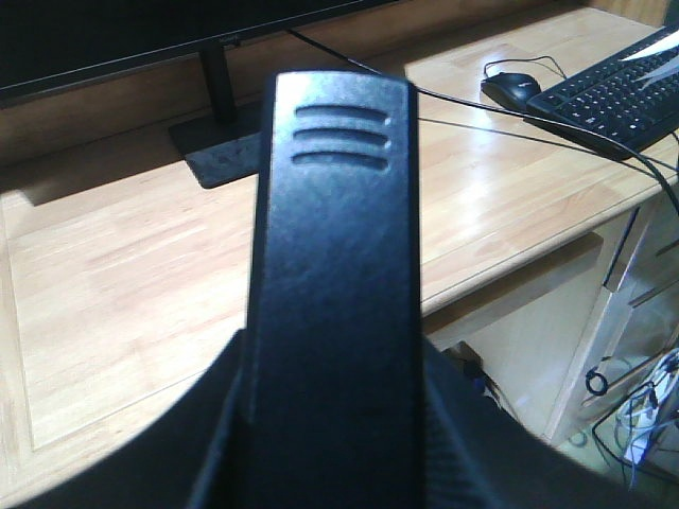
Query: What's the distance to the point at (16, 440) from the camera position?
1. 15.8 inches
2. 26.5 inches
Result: 1. 15.8 inches
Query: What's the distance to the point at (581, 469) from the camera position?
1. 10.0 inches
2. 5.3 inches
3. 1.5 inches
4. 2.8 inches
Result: 4. 2.8 inches
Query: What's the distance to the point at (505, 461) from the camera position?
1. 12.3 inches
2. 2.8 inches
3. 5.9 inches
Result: 2. 2.8 inches
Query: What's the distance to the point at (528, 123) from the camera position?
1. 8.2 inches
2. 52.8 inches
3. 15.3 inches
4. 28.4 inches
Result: 4. 28.4 inches
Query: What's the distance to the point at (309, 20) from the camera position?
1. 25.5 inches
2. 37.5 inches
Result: 1. 25.5 inches
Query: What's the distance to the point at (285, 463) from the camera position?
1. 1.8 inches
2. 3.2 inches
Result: 2. 3.2 inches
